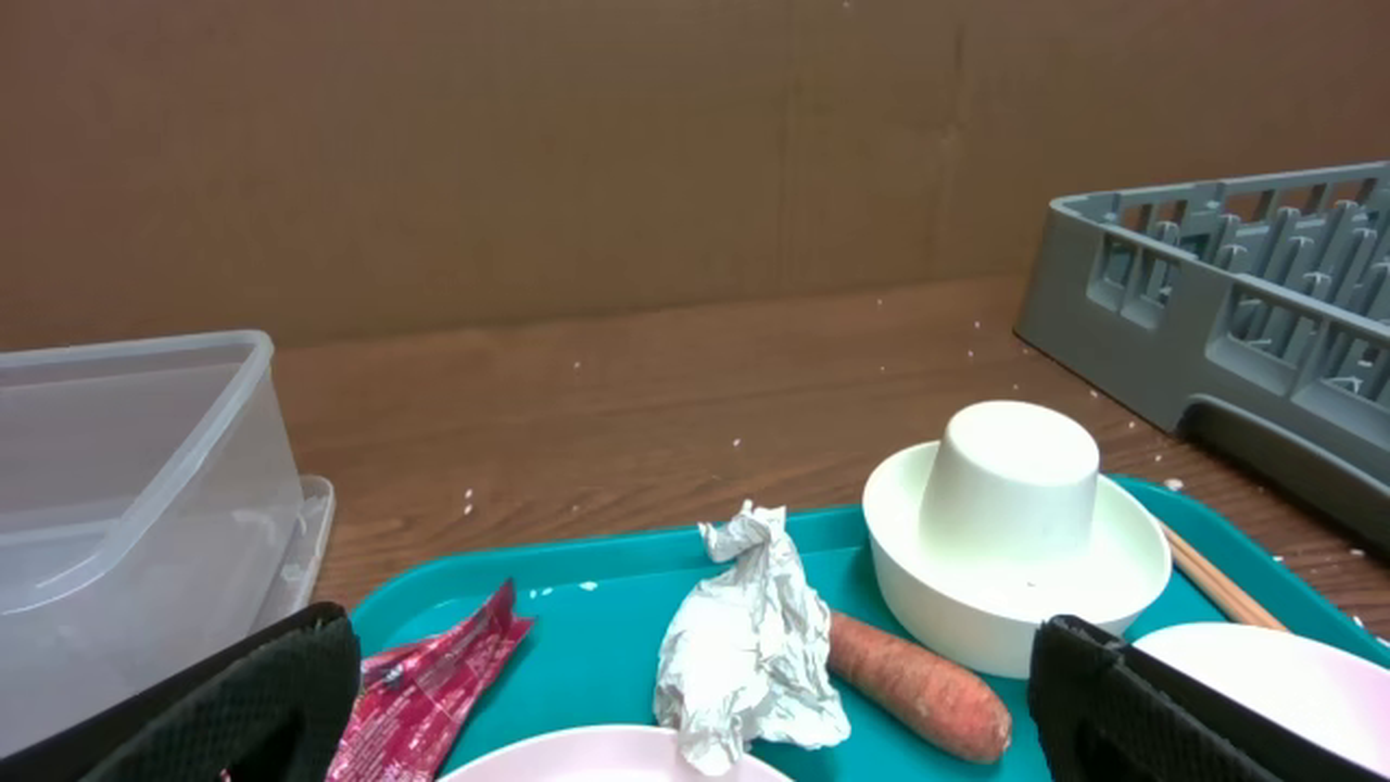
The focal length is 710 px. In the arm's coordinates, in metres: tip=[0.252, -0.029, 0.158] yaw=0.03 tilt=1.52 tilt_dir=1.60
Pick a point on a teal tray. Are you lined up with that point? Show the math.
Teal tray: pixel (576, 680)
Spot straight below the gripper: below the picture
Gap right in the picture ≈ -0.052 m
Gap up in the picture ≈ 0.127 m
Picture right, in the arm's axes = (cos(yaw), sin(yaw)) = (cos(0.03), sin(0.03)) = (1.000, 0.030)
Picture up, in the arm's axes = (-sin(yaw), cos(yaw)) = (-0.030, 1.000)
Move = gap right · picture right + gap up · picture up = -0.052 · (1.000, 0.030) + 0.127 · (-0.030, 1.000) = (-0.056, 0.125) m
Goal = tip + move = (0.252, -0.029) + (-0.056, 0.125) = (0.196, 0.096) m
Distance to move = √((-0.056)² + 0.125²) = 0.137 m
Lined up (within 0.02 m)? 0.137 ≥ 0.02, so no
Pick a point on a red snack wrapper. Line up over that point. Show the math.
Red snack wrapper: pixel (426, 676)
Spot straight below the gripper: below the picture
Gap right in the picture ≈ -0.105 m
Gap up in the picture ≈ 0.112 m
Picture right, in the arm's axes = (cos(yaw), sin(yaw)) = (cos(0.03), sin(0.03)) = (1.000, 0.030)
Picture up, in the arm's axes = (-sin(yaw), cos(yaw)) = (-0.030, 1.000)
Move = gap right · picture right + gap up · picture up = -0.105 · (1.000, 0.030) + 0.112 · (-0.030, 1.000) = (-0.108, 0.109) m
Goal = tip + move = (0.252, -0.029) + (-0.108, 0.109) = (0.144, 0.080) m
Distance to move = √((-0.108)² + 0.109²) = 0.153 m
Lined up to begin with (within 0.02 m)? 0.153 ≥ 0.02, so no
